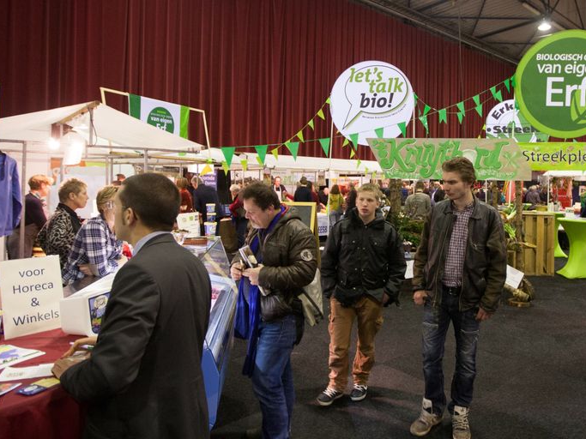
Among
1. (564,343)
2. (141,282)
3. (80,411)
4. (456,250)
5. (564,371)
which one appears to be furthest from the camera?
(564,343)

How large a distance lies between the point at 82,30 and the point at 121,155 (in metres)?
4.21

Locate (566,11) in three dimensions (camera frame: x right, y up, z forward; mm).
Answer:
(8616, 6548, 14231)

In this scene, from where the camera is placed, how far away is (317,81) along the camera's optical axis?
12.5 m

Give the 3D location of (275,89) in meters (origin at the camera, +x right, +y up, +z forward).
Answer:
(-0.43, 3.26, 11.56)

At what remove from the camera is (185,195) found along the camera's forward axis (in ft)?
23.0

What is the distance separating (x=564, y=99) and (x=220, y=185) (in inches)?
266

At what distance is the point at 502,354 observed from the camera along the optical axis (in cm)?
378

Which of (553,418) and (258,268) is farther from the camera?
(553,418)

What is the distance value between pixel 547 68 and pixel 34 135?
5.19m

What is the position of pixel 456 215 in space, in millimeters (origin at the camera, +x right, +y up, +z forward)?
(887, 21, 2464)

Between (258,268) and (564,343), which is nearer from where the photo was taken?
(258,268)

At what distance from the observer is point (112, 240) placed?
115 inches

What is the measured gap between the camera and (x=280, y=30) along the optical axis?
37.4 ft

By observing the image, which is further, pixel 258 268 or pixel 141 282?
pixel 258 268

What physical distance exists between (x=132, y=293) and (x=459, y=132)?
18569 mm

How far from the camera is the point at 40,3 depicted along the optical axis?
7727 millimetres

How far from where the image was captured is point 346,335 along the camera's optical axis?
114 inches

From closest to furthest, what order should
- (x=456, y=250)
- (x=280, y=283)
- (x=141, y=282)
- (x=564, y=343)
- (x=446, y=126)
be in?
(x=141, y=282), (x=280, y=283), (x=456, y=250), (x=564, y=343), (x=446, y=126)

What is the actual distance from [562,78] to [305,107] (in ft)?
26.8

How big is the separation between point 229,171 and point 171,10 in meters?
3.43

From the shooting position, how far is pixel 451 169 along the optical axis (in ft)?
7.86

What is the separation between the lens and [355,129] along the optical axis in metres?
5.63
